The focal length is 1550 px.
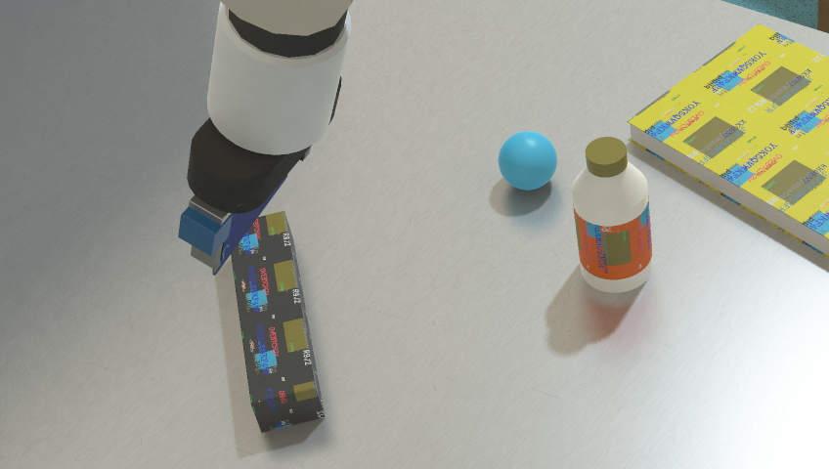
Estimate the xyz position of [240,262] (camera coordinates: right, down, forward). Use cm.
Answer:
(-13.9, 2.2, 123.6)

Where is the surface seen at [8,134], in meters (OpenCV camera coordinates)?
(-0.383, -0.094, 1.458)

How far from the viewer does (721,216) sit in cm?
123.7

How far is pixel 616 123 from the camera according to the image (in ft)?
4.38

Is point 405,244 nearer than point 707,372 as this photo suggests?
No

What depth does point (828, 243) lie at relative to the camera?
1180mm

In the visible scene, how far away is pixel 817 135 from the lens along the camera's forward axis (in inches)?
49.36

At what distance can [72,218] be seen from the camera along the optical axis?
1.36 m

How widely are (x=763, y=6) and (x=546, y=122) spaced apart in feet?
5.33

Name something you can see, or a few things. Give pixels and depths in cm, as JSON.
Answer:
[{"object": "bottle", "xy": [612, 219], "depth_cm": 114.1}]

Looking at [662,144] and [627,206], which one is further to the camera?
[662,144]

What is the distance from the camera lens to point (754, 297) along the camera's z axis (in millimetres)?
1173

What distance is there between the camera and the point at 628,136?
4.333 ft

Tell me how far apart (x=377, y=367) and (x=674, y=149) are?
31.0cm

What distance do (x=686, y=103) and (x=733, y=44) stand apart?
85mm

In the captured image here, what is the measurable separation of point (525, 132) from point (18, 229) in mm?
456

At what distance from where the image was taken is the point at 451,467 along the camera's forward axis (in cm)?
110.6

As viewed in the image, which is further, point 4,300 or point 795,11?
point 795,11
